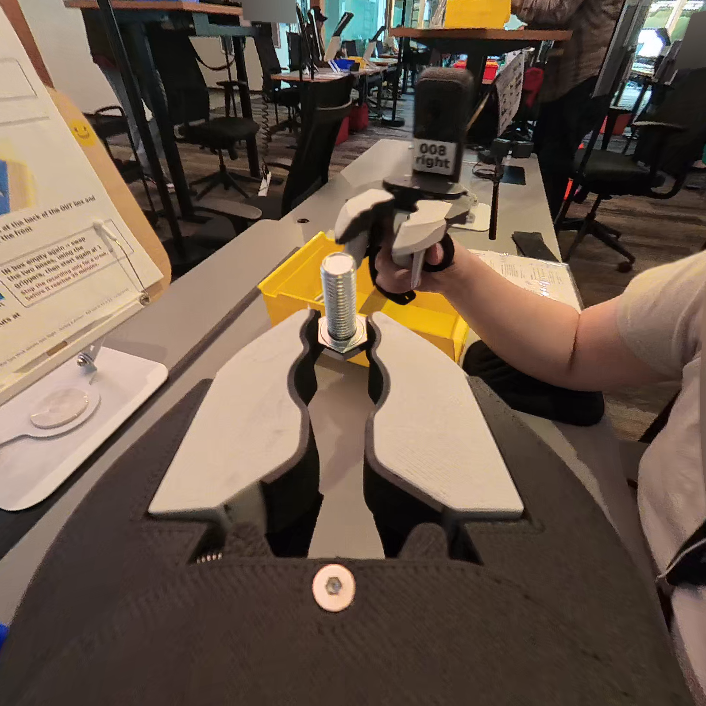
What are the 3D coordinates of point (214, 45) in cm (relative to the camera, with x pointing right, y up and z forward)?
(-188.6, 416.7, 461.2)

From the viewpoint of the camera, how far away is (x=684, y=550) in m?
0.317

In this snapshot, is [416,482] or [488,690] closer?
[488,690]

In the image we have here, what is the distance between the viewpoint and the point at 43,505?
36.7 centimetres

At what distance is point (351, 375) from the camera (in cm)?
52.4

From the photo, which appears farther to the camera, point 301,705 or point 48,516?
point 48,516

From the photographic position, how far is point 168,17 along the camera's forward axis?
5.980ft

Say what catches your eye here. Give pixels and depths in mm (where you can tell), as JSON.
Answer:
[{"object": "instruction sign", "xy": [12, 213], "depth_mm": 311}, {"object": "yellow bin", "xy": [421, 324]}, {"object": "silver bolt", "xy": [338, 296], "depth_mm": 98}]

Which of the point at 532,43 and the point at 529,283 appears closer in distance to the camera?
the point at 529,283

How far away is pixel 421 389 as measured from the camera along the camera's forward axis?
0.300ft

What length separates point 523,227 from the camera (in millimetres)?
1033

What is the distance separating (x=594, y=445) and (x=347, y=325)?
471 mm

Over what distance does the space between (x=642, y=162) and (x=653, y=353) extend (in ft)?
8.174

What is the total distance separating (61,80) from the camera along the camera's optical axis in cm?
370.7

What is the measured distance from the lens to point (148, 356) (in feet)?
1.755

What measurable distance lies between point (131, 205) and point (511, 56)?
9.703 ft

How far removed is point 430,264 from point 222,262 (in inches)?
22.29

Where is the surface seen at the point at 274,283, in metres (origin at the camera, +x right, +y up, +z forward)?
(-0.120, 0.108, 0.535)
